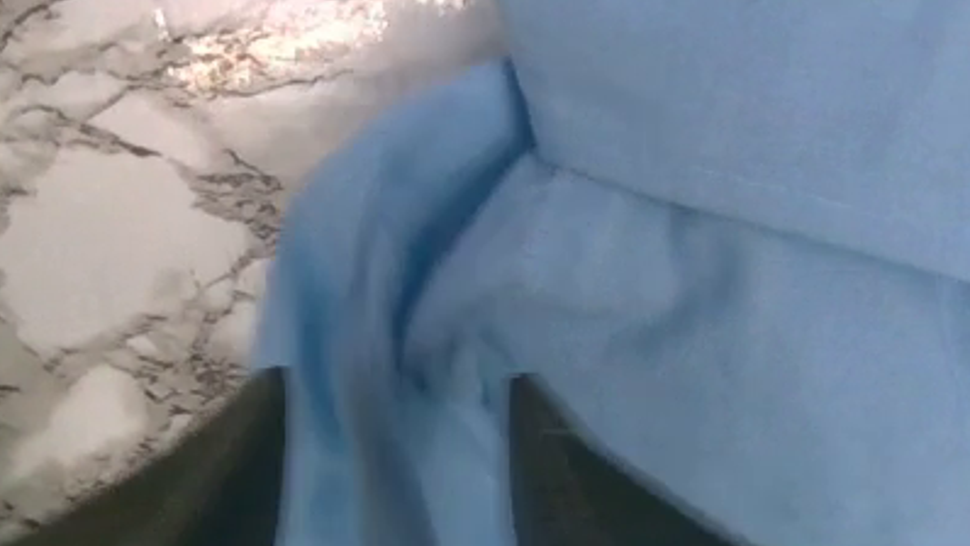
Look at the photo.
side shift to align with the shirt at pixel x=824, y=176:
77mm to the right
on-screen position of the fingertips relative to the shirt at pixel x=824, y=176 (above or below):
below
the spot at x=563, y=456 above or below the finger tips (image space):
below
